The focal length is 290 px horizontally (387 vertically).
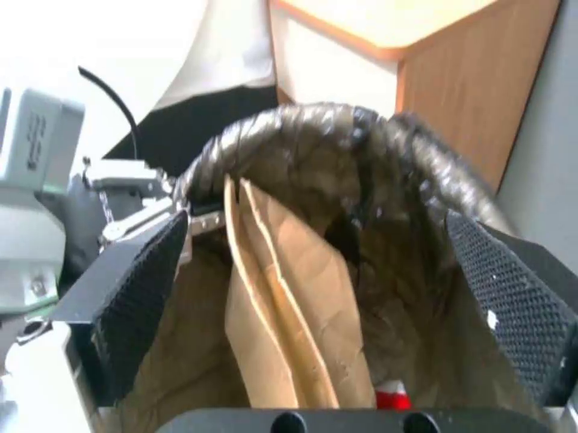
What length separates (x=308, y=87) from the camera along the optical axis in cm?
56.2

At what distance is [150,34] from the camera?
0.492 m

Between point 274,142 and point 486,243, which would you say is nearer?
point 486,243

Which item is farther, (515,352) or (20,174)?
(20,174)

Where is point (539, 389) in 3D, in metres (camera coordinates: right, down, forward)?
(0.066, 0.034, 0.076)

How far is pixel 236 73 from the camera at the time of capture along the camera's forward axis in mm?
641

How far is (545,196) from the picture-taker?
543 millimetres

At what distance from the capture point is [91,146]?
21.03 inches

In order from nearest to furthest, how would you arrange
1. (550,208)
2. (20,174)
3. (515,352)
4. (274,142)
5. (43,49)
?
(515,352) < (20,174) < (274,142) < (43,49) < (550,208)

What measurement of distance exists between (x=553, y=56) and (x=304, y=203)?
49.9cm

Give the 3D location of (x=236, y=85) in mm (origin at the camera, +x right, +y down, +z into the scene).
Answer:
(-119, -220, 653)

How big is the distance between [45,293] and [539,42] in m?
0.622

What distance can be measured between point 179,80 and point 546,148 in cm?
69.6

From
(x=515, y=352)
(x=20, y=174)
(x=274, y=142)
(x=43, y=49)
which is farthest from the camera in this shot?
(x=43, y=49)

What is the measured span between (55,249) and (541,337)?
190 mm

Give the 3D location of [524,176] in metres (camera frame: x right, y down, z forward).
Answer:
(0.460, -0.058, 0.565)

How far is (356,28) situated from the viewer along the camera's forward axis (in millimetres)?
378

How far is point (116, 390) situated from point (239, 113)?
2.236ft

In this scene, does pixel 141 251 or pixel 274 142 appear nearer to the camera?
pixel 141 251

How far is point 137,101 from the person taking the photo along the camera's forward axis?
1.728 ft

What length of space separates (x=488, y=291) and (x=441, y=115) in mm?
358

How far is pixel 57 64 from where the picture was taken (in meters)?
0.472

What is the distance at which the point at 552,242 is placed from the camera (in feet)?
1.843
